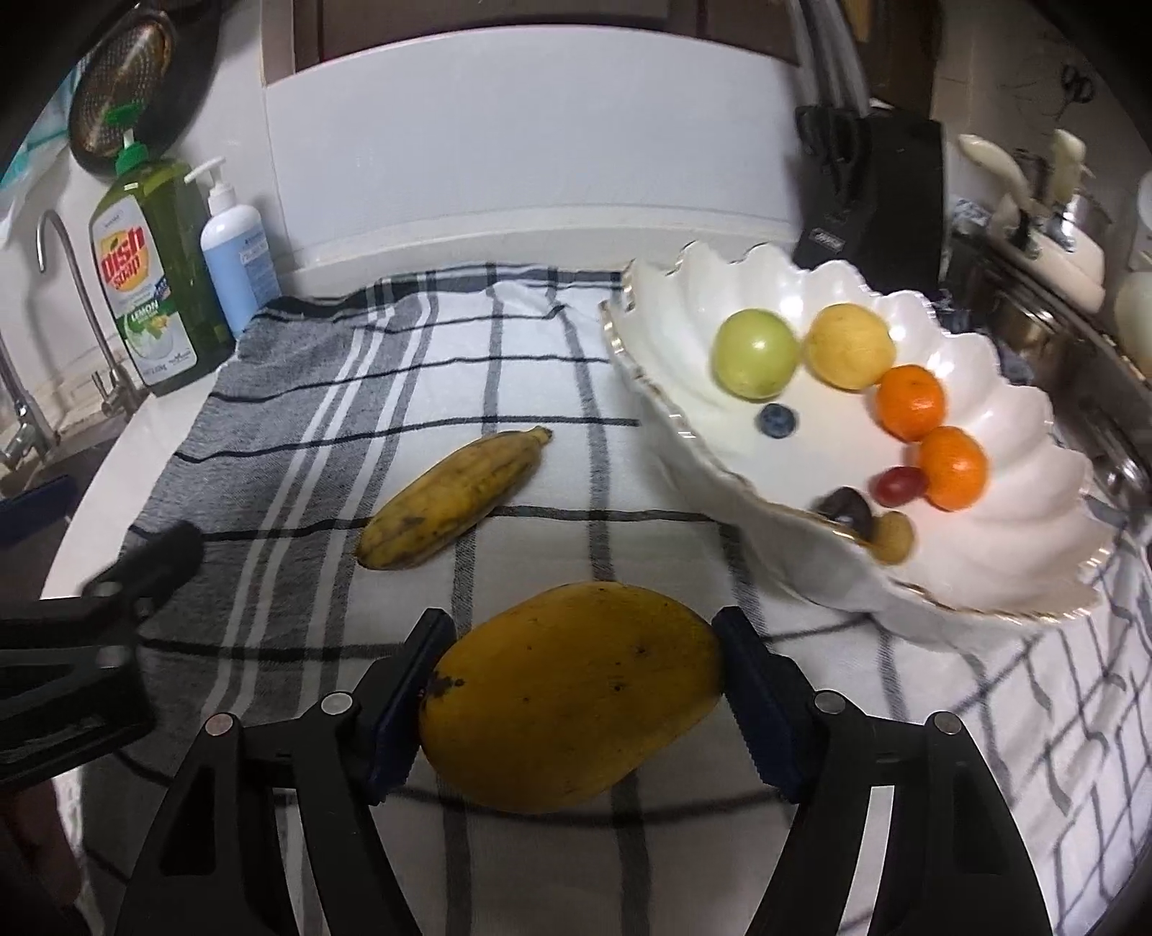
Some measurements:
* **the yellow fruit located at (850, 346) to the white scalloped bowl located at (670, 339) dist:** 110mm.
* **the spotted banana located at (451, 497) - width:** 30mm.
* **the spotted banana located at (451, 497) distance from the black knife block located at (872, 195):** 394mm.
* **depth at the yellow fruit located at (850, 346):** 216mm.
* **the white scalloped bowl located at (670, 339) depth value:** 227mm.
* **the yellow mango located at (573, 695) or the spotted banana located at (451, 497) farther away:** The spotted banana.
